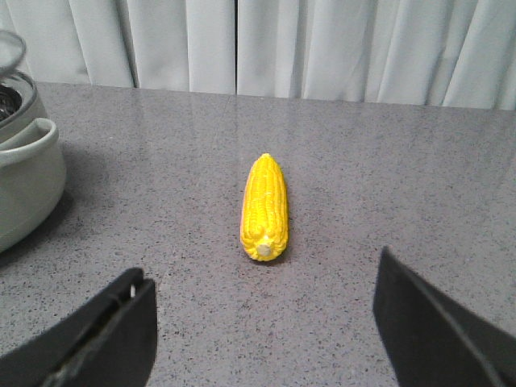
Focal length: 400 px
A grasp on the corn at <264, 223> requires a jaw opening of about 47 millimetres.
